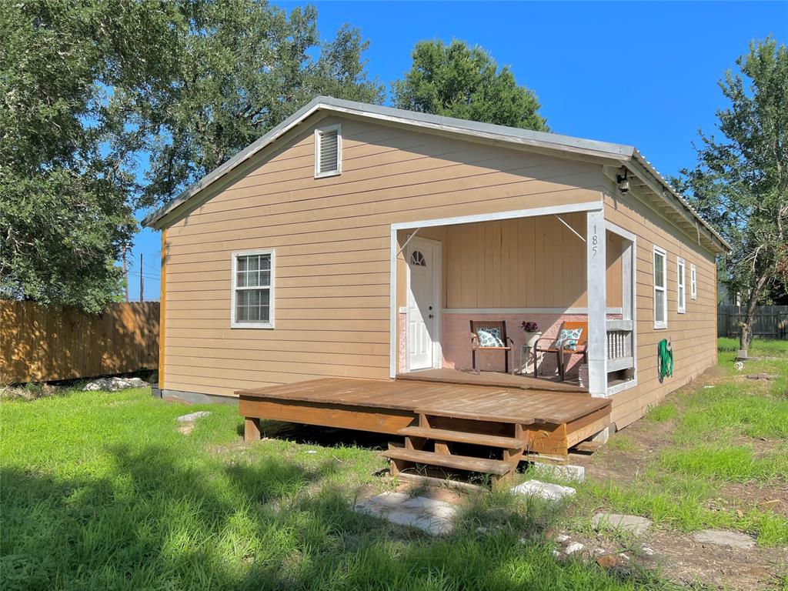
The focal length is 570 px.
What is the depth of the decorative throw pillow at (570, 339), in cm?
712.9
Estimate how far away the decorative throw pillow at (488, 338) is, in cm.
796.1
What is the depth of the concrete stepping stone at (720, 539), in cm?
353.5
